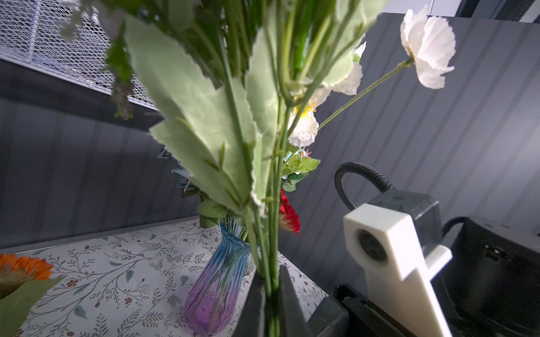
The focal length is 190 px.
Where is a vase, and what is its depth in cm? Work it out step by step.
Pixel: (211, 302)
Opposite edges: (201, 274), (238, 291)
Apparent size = √((238 - 201)² + (291 - 274)²) = 41 px
True size ≈ 8.4 cm
Distance = focal length · true size / apparent size = 190 · 8.4 / 41 = 38.9 cm
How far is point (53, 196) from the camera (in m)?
0.411
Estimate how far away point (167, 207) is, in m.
0.653
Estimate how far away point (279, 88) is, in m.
0.067
